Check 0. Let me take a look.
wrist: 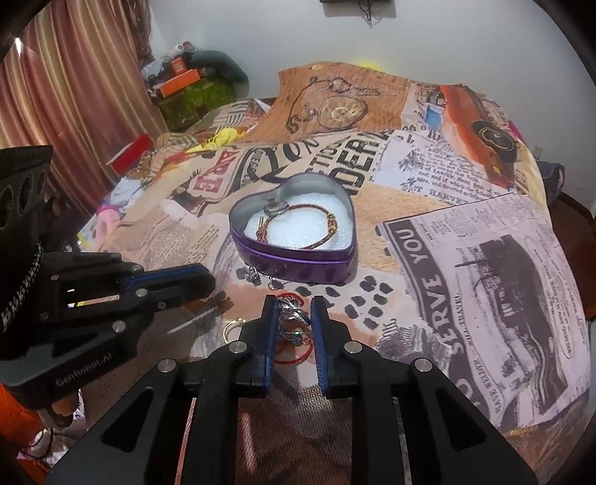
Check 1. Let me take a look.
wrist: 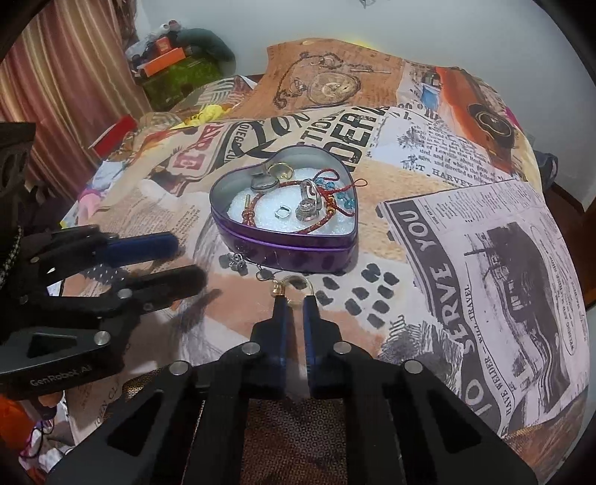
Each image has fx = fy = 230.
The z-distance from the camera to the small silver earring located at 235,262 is 15.1 centimetres.
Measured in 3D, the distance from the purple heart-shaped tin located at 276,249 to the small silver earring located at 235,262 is 3.5 centimetres.
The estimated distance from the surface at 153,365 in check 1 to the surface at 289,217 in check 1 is 12.3 centimetres.
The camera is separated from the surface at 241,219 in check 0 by 18.3 centimetres.
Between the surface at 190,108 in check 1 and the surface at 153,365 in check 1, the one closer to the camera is the surface at 153,365 in check 1.
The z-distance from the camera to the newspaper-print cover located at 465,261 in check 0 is 14.9 centimetres.
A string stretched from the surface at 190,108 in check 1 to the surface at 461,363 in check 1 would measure 118.9 centimetres.
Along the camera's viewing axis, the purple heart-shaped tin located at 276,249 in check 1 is 13.3 centimetres out.
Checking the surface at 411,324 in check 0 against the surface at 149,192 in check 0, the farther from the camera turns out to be the surface at 149,192 in check 0.
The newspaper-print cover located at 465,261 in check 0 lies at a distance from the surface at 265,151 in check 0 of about 29.7 centimetres.
